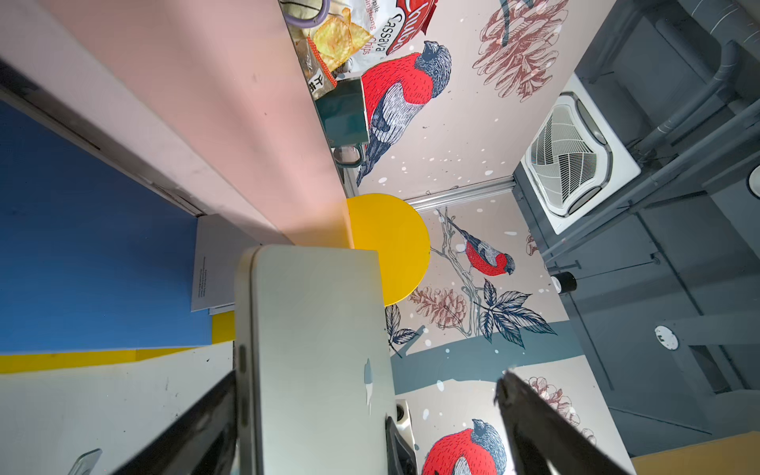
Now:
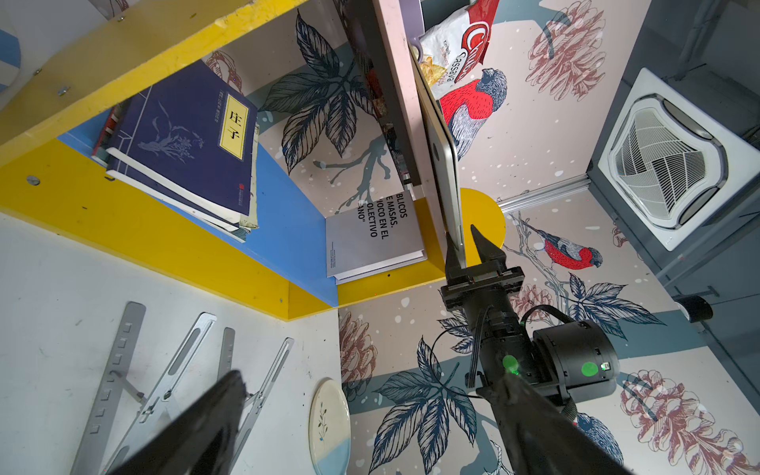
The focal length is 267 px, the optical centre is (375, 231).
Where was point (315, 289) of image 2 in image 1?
[162, 342]
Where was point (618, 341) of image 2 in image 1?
[517, 349]
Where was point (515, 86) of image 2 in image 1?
[460, 71]
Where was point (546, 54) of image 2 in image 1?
[500, 39]
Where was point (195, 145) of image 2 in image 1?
out of view
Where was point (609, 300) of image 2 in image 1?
[515, 308]
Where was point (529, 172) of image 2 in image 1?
[461, 168]
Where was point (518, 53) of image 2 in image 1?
[470, 30]
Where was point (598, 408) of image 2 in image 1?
[493, 414]
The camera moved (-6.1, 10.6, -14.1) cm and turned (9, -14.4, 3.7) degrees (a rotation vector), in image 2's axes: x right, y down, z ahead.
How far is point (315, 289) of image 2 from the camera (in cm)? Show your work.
Same point in image 1: (162, 342)
Lens distortion: small
Corrected for the turn = (162, 342) rotated by (-9, 14.4, -3.7) degrees = (252, 385)
Parallax in y = 385 - 289 = 96 px
Pixels from centre = 385 - 231 = 154 px
Depth = (focal length * move down - pixels from centre * move ahead) / parallax = (267 * 10.6 - 154 * (-14.1)) / 96 = (2830.2 - (-2171.4)) / 96 = 5001.6 / 96 = 52.1 cm
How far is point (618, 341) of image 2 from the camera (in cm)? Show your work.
Same point in image 1: (517, 349)
Lens distortion: small, but non-square pixels can throw off triangulation
Depth ~ 70.0 cm
